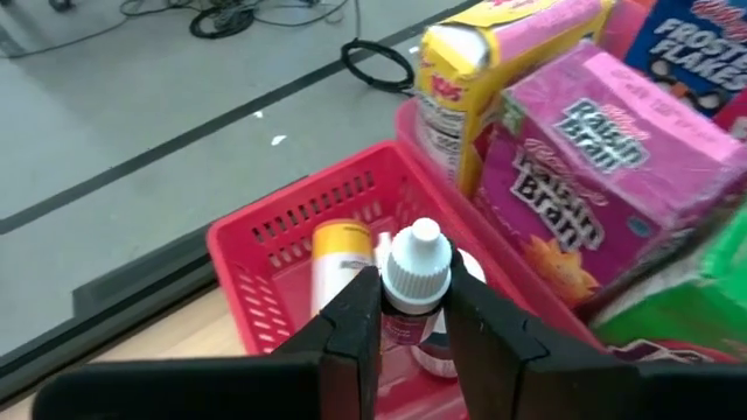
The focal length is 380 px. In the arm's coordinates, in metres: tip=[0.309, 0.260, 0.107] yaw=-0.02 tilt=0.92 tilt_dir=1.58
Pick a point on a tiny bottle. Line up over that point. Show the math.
Tiny bottle: pixel (416, 274)
Going straight down, the gripper lands at: (411, 279)
Error right in the picture ≈ 0.000 m
Error up in the picture ≈ -0.008 m
Picture right, in the arm's axes = (cos(yaw), sin(yaw)) = (cos(-0.02), sin(-0.02)) = (1.000, -0.020)
Picture up, in the arm's axes = (-sin(yaw), cos(yaw)) = (0.020, 1.000)
Move = error right × picture right + error up × picture up = 0.000 × (1.000, -0.020) + (-0.008) × (0.020, 1.000) = (0.000, -0.008) m
Goal = tip + move = (0.309, 0.260) + (0.000, -0.008) = (0.309, 0.252) m
Distance to move = √(0.000² + (-0.008)²) = 0.008 m
Lined up already (within 0.02 m)? 0.008 < 0.02, so yes
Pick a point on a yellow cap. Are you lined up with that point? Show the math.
Yellow cap: pixel (336, 246)
Going straight down, the gripper lands at: (411, 279)
Error right in the picture ≈ -0.035 m
Error up in the picture ≈ 0.050 m
Picture right, in the arm's axes = (cos(yaw), sin(yaw)) = (cos(-0.02), sin(-0.02)) = (1.000, -0.020)
Picture up, in the arm's axes = (-sin(yaw), cos(yaw)) = (0.020, 1.000)
Move = error right × picture right + error up × picture up = -0.035 × (1.000, -0.020) + 0.050 × (0.020, 1.000) = (-0.034, 0.051) m
Goal = tip + move = (0.309, 0.260) + (-0.034, 0.051) = (0.275, 0.311) m
Distance to move = √((-0.034)² + 0.051²) = 0.061 m
Lined up (within 0.02 m)? 0.061 ≥ 0.02, so no
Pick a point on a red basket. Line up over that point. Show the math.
Red basket: pixel (280, 233)
Going straight down, the gripper lands at: (411, 279)
Error right in the picture ≈ -0.067 m
Error up in the picture ≈ 0.061 m
Picture right, in the arm's axes = (cos(yaw), sin(yaw)) = (cos(-0.02), sin(-0.02)) = (1.000, -0.020)
Picture up, in the arm's axes = (-sin(yaw), cos(yaw)) = (0.020, 1.000)
Move = error right × picture right + error up × picture up = -0.067 × (1.000, -0.020) + 0.061 × (0.020, 1.000) = (-0.066, 0.062) m
Goal = tip + move = (0.309, 0.260) + (-0.066, 0.062) = (0.243, 0.322) m
Distance to move = √((-0.066)² + 0.062²) = 0.091 m
Lined up already (within 0.02 m)? 0.091 ≥ 0.02, so no
